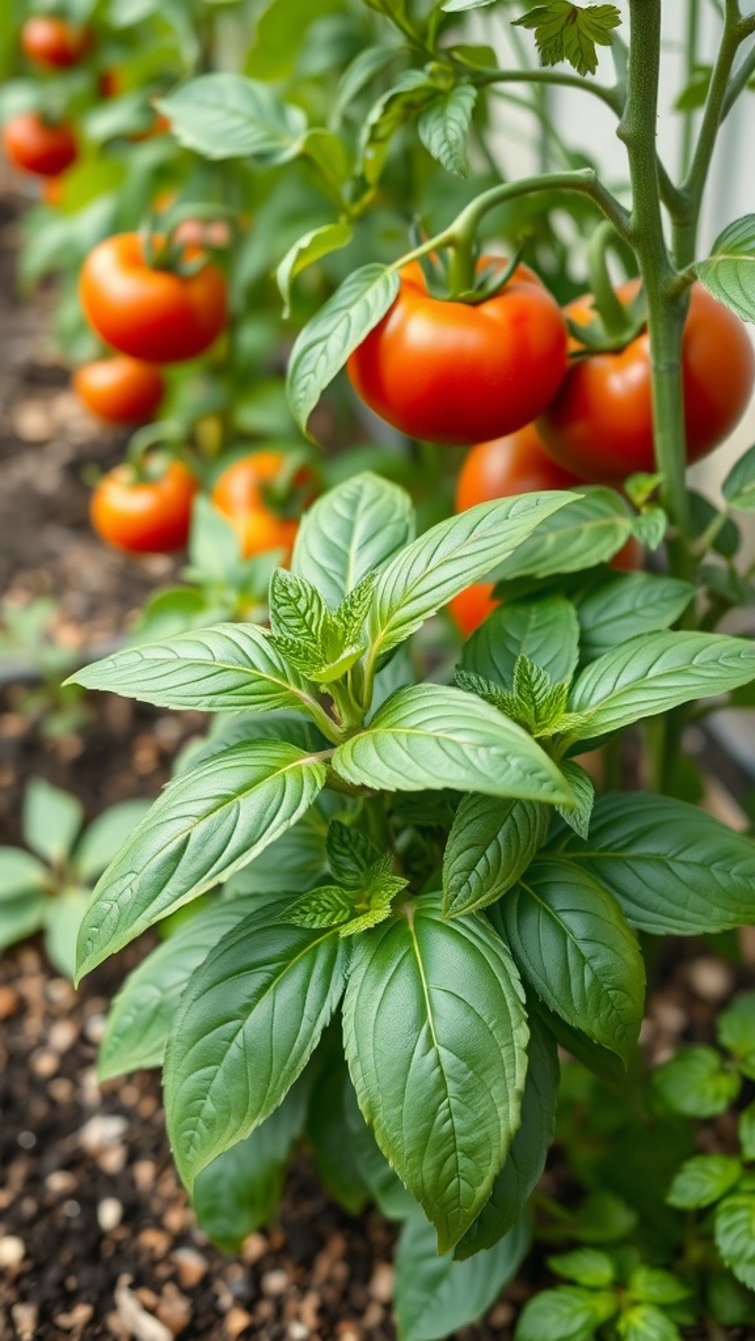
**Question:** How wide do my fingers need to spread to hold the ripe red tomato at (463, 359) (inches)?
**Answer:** Roughly 3.1 inches

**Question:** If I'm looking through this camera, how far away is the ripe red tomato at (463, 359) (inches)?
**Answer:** Roughly 24.5 inches

